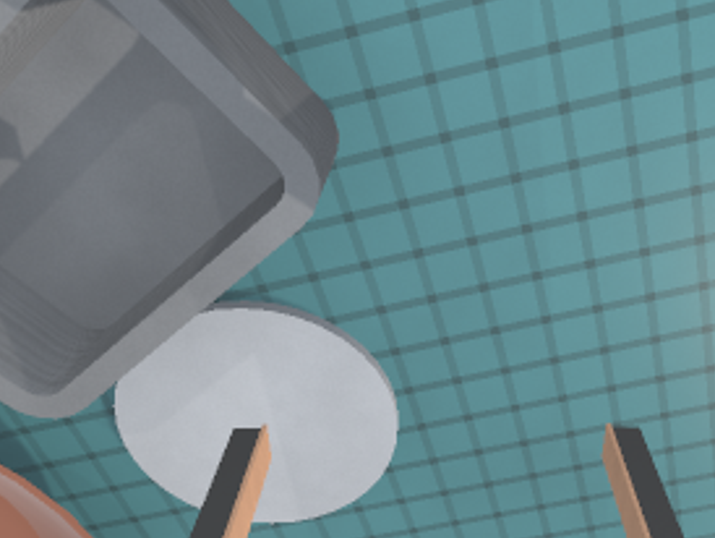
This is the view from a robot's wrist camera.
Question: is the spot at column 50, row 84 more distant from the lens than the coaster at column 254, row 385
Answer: Nope.

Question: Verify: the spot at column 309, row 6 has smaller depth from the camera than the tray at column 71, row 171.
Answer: Yep.

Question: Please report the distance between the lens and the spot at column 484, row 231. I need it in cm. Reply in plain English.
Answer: Relative to the camera, the spot at column 484, row 231 sits at a depth of 17.5 centimeters.

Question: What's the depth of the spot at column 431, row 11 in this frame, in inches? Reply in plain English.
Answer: Seen from the camera, the spot at column 431, row 11 lies at a depth of 5.8 inches.

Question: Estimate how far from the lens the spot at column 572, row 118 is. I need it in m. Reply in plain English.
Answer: The spot at column 572, row 118 sits 0.157 meters from the camera.

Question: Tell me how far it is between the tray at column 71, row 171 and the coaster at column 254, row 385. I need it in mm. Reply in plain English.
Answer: A straight line from the tray at column 71, row 171 to the coaster at column 254, row 385 would be 78 millimeters long.

